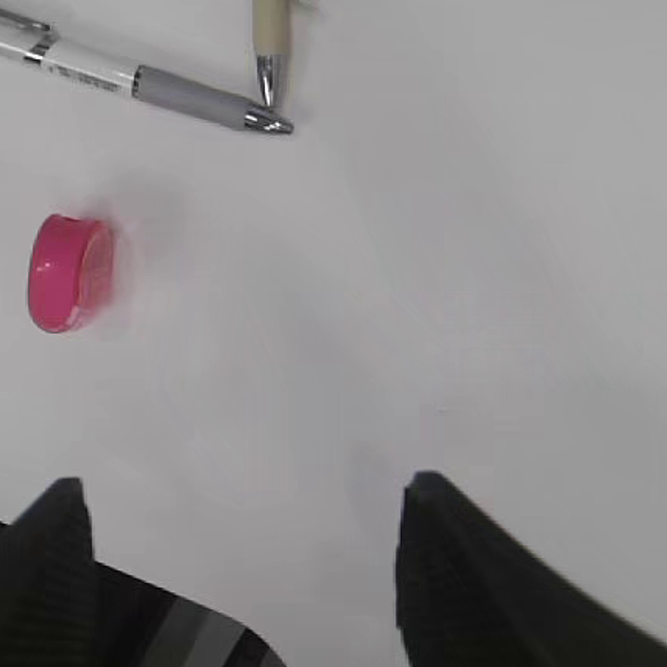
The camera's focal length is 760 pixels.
The pink sharpener at (x=69, y=273) sits on which side of the fingers, left or right? left
From the jaws, how far left or right is the grey pen at (x=81, y=63)? A rough figure will do. left 5 centimeters
Tell me how much farther the gripper must advance to line up with the pink sharpener at (x=69, y=273). A rough figure will do. 15 centimeters
Would a 25 centimeters advance of the TCP along its approach vector fall short of the grey pen at (x=81, y=63)? Return a boolean. false
Report the grey pen at (x=81, y=63)'s offset above or below the gripper's aim line in the tool frame. A rough figure will do. up 5 centimeters
